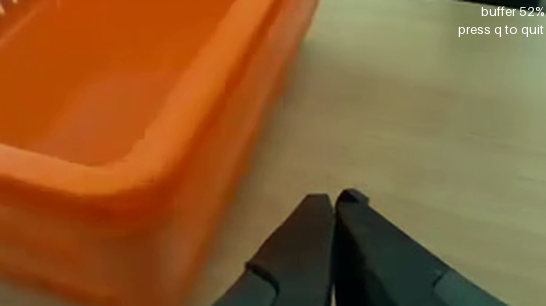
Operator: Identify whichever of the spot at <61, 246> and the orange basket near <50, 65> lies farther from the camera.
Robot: the orange basket near <50, 65>
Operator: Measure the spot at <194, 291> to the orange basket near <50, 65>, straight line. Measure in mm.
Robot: 101 millimeters
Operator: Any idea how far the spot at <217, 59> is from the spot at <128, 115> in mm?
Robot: 78 millimeters
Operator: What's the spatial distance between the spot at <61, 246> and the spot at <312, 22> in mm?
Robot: 139 millimeters
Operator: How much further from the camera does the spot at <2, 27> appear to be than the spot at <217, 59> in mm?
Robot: 95 millimeters
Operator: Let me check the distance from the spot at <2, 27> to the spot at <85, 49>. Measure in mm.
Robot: 30 millimeters
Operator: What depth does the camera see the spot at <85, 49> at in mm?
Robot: 194 millimeters
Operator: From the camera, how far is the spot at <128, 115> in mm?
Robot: 172 millimeters
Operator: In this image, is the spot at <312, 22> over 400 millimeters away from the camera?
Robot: no
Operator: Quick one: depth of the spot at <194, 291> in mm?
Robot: 126 millimeters
